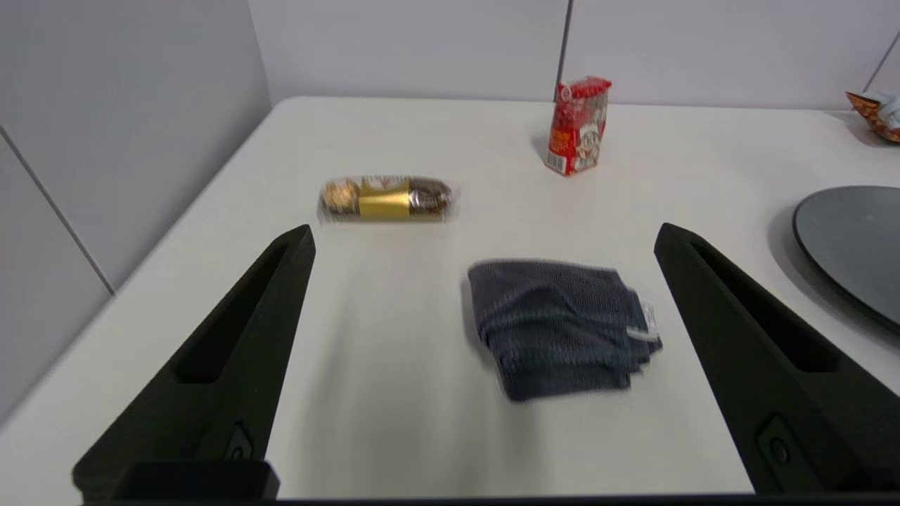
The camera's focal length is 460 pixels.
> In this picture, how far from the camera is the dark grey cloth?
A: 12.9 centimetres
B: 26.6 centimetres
B
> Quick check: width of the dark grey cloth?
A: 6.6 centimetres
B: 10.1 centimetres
B
